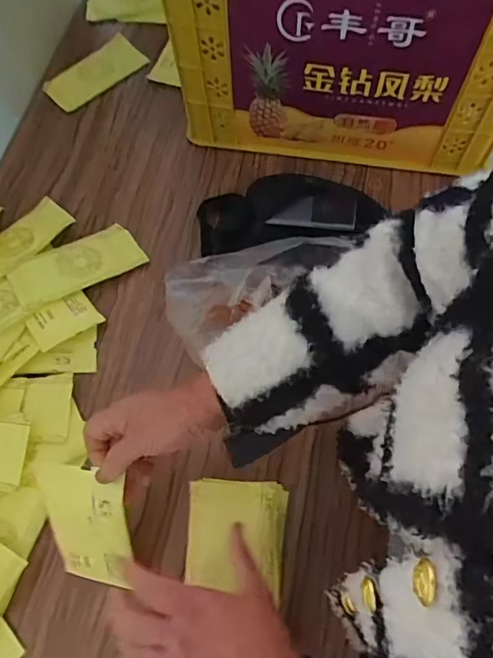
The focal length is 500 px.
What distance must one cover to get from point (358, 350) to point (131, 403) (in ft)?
0.650

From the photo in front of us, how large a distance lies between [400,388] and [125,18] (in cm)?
89.7

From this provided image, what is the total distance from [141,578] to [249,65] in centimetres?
58.1

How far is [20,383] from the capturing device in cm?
61.2

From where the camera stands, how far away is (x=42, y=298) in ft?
2.109

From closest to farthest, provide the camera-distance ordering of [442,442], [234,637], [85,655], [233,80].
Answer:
[442,442], [234,637], [85,655], [233,80]

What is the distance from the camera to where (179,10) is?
58.0 cm

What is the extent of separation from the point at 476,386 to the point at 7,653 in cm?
55.1

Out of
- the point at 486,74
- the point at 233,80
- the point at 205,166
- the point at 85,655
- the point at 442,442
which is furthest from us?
the point at 205,166

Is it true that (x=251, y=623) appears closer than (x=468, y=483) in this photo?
No

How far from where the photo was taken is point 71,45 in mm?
927

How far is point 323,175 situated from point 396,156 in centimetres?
10.8

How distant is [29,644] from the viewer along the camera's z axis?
0.522 m

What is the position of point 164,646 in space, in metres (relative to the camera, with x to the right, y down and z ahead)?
(-0.064, 0.247, 0.390)

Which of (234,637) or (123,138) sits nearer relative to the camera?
(234,637)

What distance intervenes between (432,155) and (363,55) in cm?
19.6

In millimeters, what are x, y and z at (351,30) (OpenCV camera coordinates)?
(117, -335, 561)

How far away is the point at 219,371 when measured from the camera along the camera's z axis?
404 mm

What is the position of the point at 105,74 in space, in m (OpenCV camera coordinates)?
(-0.241, -0.434, 0.856)

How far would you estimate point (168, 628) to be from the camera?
392 millimetres

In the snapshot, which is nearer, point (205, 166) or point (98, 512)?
point (98, 512)

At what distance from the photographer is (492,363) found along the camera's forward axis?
0.704 ft

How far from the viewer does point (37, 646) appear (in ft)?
1.712
